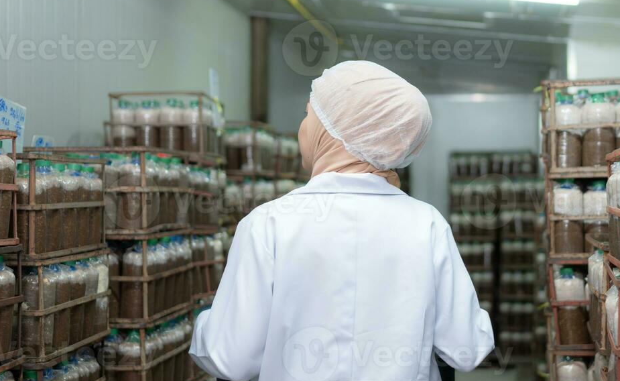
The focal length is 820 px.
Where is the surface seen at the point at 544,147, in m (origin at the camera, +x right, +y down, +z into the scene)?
(1.73, -0.32, 5.93)

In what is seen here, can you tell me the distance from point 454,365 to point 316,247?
0.66 meters

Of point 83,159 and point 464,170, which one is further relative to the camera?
point 464,170

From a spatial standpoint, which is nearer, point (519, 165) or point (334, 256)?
point (334, 256)

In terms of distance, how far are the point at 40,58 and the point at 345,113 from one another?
3744 mm

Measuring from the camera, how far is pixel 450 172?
12447mm

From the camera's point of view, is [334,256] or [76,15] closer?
[334,256]

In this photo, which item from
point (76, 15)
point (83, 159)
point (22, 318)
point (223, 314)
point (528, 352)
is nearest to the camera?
point (223, 314)

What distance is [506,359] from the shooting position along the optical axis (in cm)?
1133

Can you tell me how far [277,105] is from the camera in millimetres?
12662

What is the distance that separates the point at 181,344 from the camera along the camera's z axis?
5.59 metres

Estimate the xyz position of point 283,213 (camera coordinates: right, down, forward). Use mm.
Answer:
(-84, 76, 2707)

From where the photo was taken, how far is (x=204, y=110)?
6.50 m

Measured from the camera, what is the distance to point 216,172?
673 centimetres

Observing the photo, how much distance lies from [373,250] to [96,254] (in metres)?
2.47

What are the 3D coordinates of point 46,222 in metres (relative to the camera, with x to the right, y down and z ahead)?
(-1.27, 0.16, 4.13)

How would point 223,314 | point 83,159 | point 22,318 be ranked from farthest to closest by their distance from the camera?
point 83,159 > point 22,318 > point 223,314

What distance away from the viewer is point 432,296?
8.99 feet

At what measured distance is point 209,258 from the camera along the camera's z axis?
640 centimetres

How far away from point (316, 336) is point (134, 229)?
2688 mm

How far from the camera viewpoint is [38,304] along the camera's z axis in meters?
4.06

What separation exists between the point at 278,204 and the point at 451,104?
1109 centimetres

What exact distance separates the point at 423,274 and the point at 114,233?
2.85 metres
